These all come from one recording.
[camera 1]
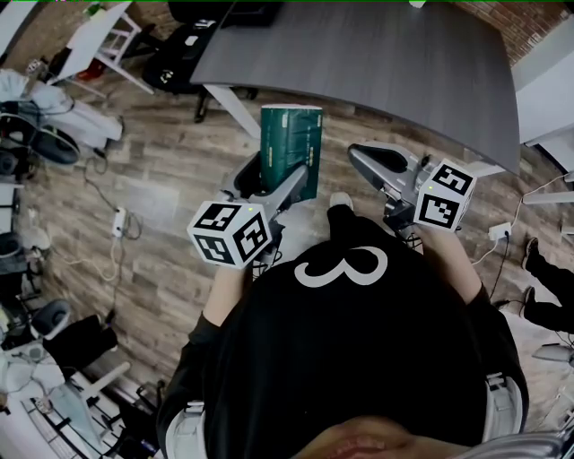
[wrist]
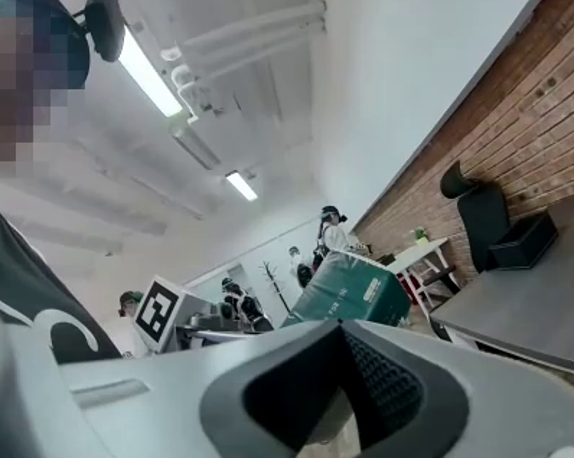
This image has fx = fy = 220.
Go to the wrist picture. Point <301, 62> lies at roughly 7 feet from the camera.
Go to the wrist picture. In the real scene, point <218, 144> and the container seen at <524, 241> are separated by 9 feet, point to point.
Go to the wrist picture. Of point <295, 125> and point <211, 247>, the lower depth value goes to point <295, 125>.
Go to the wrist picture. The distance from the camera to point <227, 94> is 7 feet.
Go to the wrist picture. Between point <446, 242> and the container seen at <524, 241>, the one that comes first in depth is the container seen at <524, 241>.
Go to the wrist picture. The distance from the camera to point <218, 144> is 8 feet.
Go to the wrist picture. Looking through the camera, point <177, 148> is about 10 feet away.
